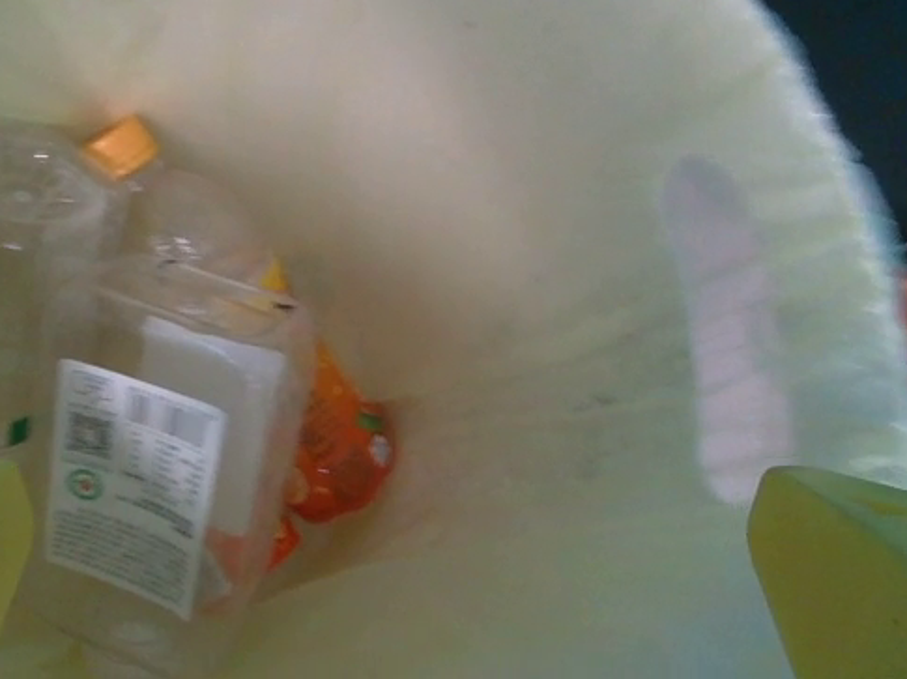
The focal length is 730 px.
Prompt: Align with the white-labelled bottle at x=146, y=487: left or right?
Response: left

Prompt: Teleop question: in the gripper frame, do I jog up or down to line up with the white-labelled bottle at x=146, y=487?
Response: down

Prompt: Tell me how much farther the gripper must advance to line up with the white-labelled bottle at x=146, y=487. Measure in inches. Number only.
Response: 4.1

